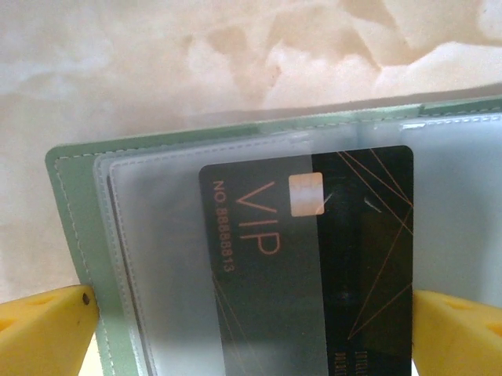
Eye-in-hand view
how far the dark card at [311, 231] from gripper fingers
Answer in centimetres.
3.2
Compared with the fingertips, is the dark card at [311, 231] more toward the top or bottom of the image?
top
